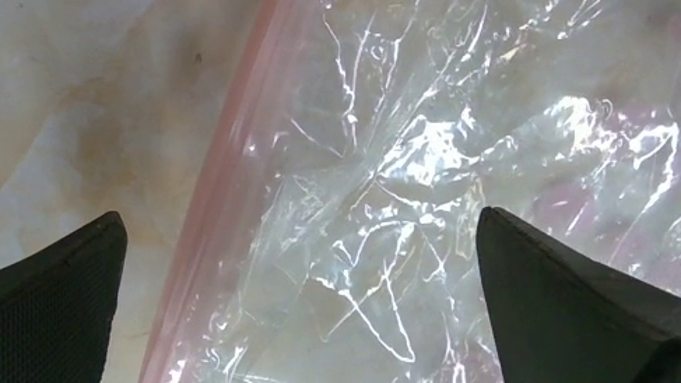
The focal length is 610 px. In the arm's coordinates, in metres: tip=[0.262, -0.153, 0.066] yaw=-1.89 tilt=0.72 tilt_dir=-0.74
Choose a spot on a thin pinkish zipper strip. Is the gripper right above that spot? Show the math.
Thin pinkish zipper strip: at (262, 90)
Where the gripper would land: (250, 171)
Error right in the image ≈ 0.004 m
Error up in the image ≈ 0.027 m
Image right, in the arm's axes = (cos(yaw), sin(yaw)) = (cos(-1.89), sin(-1.89)) = (-0.314, -0.949)
Image up, in the arm's axes = (-sin(yaw), cos(yaw)) = (0.949, -0.314)
Move = error right × image right + error up × image up = 0.004 × (-0.314, -0.949) + 0.027 × (0.949, -0.314) = (0.024, -0.012) m
Goal = tip + move = (0.262, -0.153) + (0.024, -0.012) = (0.286, -0.165) m
Distance to move = √(0.024² + (-0.012)²) = 0.027 m
Lined up (within 0.02 m)? 0.027 ≥ 0.02, so no
